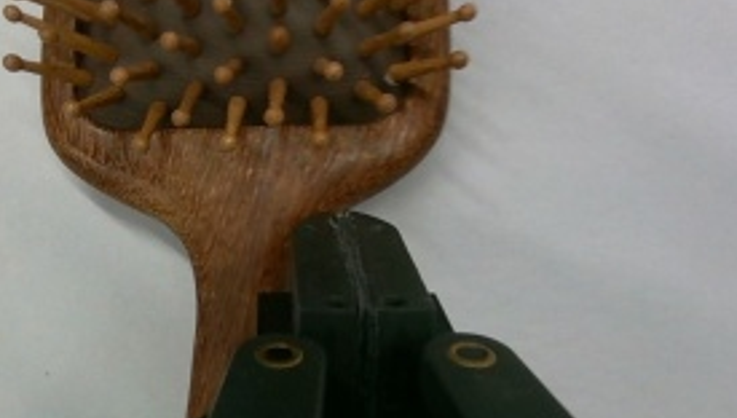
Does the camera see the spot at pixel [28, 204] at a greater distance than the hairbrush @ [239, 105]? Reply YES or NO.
YES
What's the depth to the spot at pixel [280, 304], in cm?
8.5 cm
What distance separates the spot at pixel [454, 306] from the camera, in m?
0.125 m
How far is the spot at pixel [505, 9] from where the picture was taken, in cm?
14.0 cm
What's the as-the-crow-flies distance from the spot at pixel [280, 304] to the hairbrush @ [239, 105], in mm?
33 mm
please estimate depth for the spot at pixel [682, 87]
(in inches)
5.5 in
